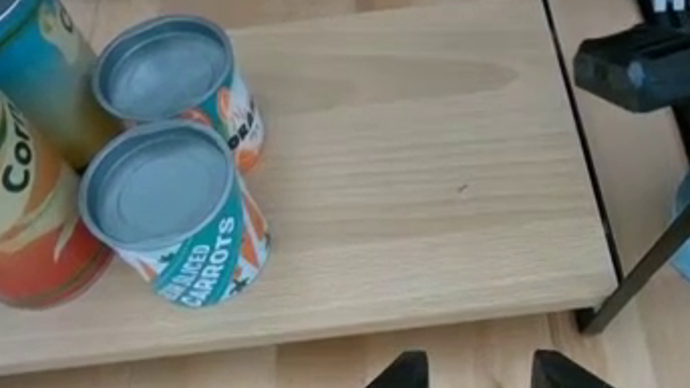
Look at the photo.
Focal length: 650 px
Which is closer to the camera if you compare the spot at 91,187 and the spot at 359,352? the spot at 91,187
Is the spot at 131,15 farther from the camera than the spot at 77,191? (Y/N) Y
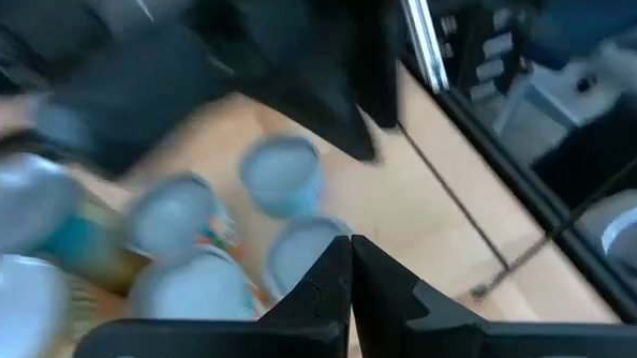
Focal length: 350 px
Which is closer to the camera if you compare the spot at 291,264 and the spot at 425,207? the spot at 291,264
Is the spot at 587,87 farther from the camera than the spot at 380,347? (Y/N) Y
